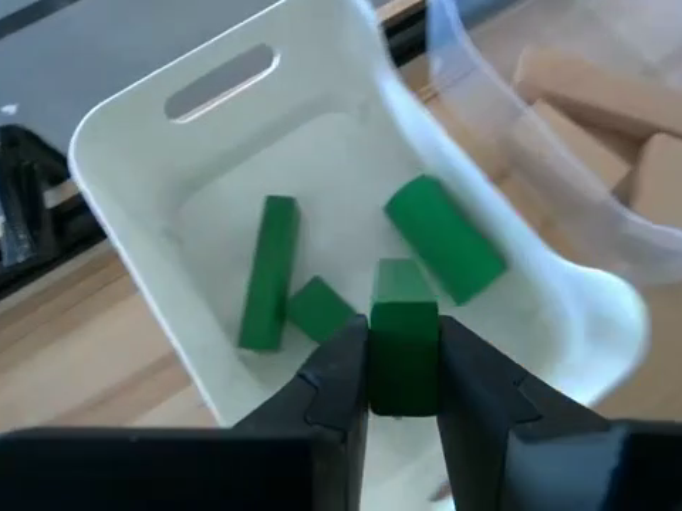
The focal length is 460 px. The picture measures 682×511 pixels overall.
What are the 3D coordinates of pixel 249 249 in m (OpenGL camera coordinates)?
(-0.048, 0.003, -0.247)

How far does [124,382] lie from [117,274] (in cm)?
5.7

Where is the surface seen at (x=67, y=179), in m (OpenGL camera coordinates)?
(-0.155, 0.043, -0.266)

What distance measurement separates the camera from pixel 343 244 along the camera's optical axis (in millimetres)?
245

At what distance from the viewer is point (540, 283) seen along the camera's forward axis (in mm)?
200

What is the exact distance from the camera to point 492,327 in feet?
0.746

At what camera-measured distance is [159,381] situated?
23.1 cm

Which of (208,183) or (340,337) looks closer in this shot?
(340,337)

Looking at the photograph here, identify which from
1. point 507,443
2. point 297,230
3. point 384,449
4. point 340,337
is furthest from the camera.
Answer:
point 297,230

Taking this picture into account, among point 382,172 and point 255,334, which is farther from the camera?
point 382,172

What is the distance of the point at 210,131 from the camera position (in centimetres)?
23.2

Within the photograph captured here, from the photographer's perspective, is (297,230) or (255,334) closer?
(255,334)

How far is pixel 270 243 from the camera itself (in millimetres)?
222

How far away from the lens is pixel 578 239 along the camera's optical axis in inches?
9.18

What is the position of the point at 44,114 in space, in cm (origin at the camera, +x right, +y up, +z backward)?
(-83.3, 39.8, -132.2)

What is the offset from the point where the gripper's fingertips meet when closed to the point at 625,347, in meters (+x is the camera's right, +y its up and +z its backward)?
(0.081, -0.011, -0.041)

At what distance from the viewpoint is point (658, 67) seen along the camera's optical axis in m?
0.272

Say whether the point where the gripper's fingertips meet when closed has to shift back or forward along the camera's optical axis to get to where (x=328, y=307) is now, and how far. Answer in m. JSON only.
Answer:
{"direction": "forward", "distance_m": 0.112}

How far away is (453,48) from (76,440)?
0.239 metres

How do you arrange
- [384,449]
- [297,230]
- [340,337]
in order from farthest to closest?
[297,230] > [384,449] > [340,337]

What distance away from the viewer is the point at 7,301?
24.5 cm

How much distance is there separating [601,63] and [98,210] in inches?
11.31

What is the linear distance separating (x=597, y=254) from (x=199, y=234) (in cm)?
20.7

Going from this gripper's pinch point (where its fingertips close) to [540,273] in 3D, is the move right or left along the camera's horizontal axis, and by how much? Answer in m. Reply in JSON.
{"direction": "right", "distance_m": 0.072}

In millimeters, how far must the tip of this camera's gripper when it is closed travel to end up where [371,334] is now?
20

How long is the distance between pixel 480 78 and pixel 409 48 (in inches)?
2.68

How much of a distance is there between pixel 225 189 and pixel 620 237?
199mm
